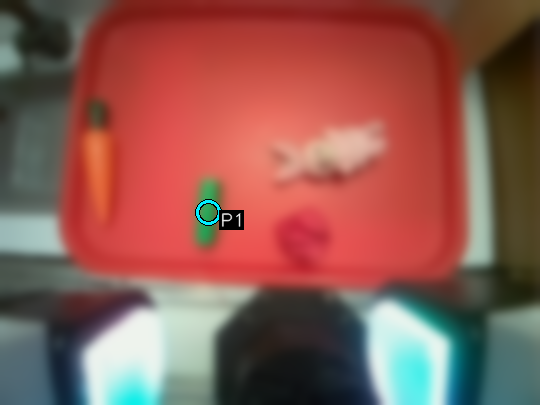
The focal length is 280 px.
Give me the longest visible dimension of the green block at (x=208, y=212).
~0.063 meters
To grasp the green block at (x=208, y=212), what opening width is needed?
~0.020 meters
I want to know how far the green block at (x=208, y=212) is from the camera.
~0.267 meters
